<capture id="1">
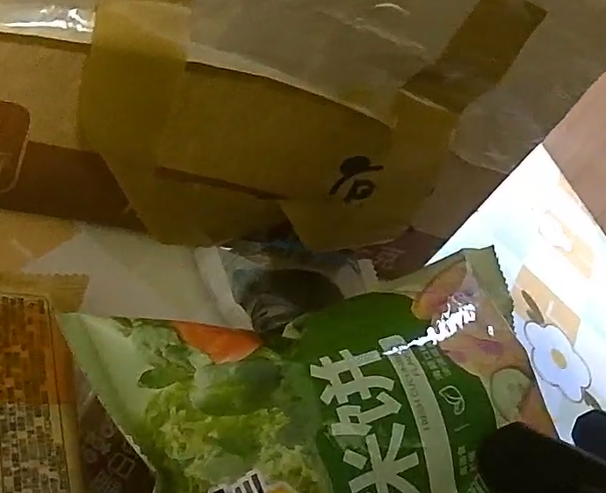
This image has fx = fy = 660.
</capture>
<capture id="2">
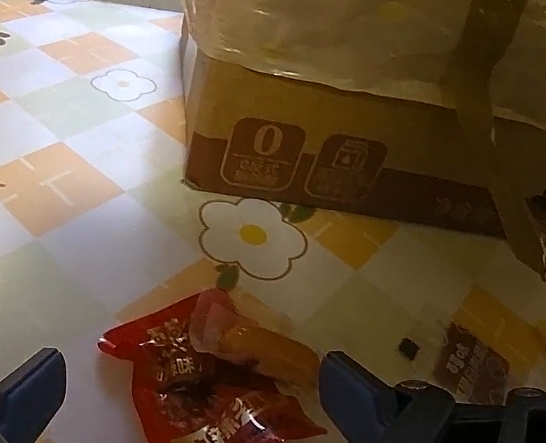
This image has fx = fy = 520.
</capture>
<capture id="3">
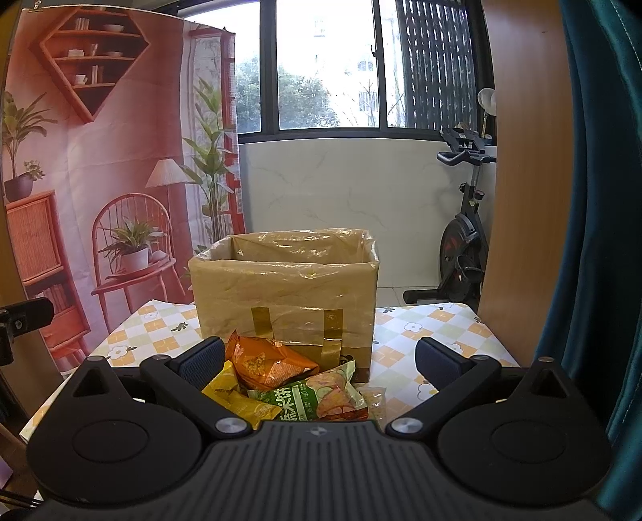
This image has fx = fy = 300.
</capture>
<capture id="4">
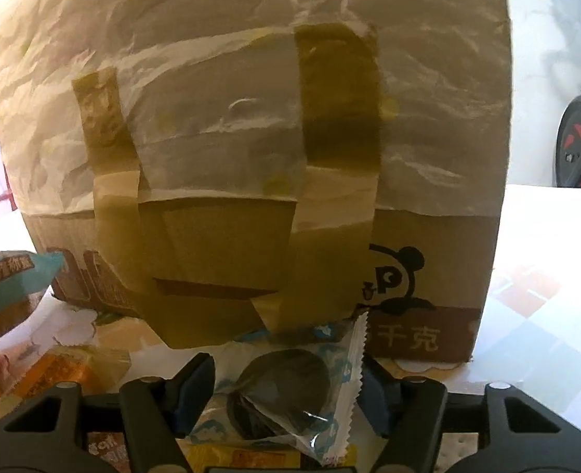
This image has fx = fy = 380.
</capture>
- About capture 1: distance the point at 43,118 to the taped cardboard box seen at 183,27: 5.3 cm
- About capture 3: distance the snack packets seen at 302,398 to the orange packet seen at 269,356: 7.6 cm
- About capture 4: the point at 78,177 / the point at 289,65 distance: 12.8 cm
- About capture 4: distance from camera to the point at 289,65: 13.1 cm
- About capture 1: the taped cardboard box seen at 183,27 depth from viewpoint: 18.1 cm
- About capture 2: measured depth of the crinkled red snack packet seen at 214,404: 18.1 cm
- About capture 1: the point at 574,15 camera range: 20.6 cm
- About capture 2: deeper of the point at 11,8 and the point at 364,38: the point at 11,8
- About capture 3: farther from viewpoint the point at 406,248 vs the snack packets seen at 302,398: the point at 406,248
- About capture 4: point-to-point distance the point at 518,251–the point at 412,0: 22.0 cm
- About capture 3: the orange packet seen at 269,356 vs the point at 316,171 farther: the point at 316,171
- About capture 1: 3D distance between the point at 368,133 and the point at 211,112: 5.6 cm
